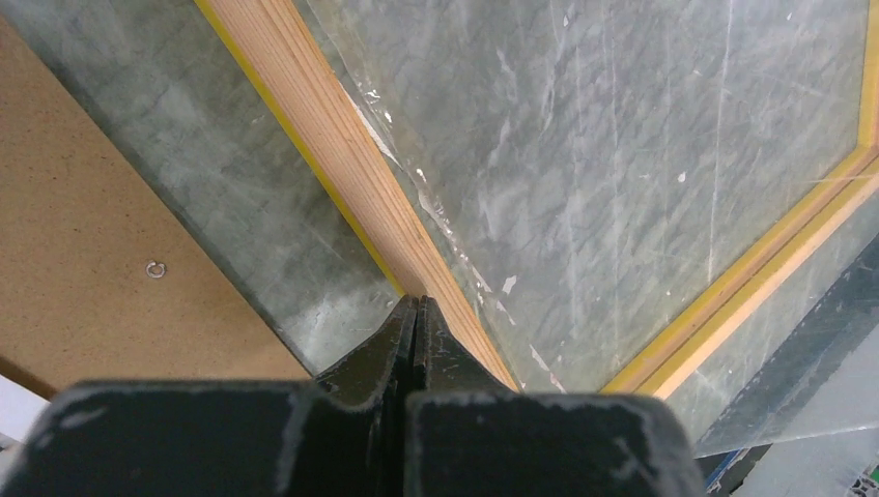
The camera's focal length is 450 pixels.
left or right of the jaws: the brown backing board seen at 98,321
left
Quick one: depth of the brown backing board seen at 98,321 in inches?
4.8
